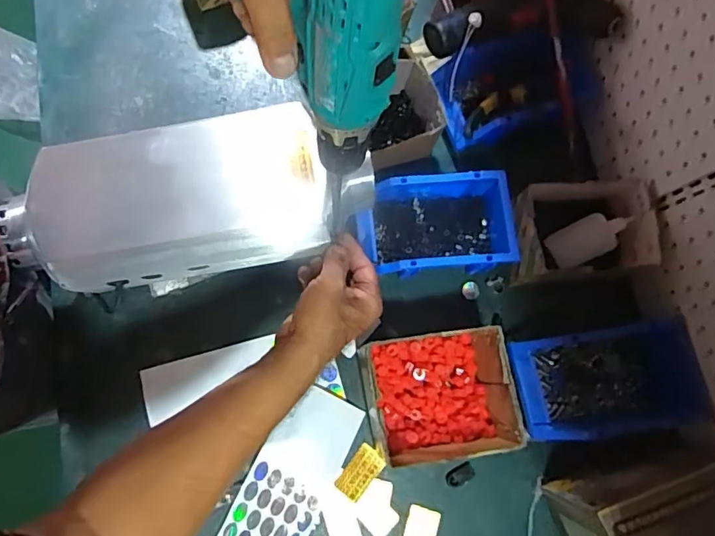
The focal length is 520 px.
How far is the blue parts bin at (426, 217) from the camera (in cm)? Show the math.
Edge pixels: (354, 230), (513, 219)
Real size: about 20.0 cm
Size in pixels = sqrt((513 - 354)^2 + (230 - 219)^2) = 159 px
Distance = focal length * real size / size in pixels = 520 * 20.0 / 159 = 65.4 cm
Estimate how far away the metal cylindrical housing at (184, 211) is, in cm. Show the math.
Edge pixels: (2, 237), (327, 177)
Real size: about 35.5 cm
Size in pixels = sqrt((327 - 2)^2 + (237 - 177)^2) = 330 px
Distance = focal length * real size / size in pixels = 520 * 35.5 / 330 = 55.9 cm
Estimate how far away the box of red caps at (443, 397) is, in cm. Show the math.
Edge pixels: (368, 407), (512, 382)
Real size: about 17.0 cm
Size in pixels = sqrt((512 - 368)^2 + (407 - 382)^2) = 146 px
Distance = focal length * real size / size in pixels = 520 * 17.0 / 146 = 60.5 cm
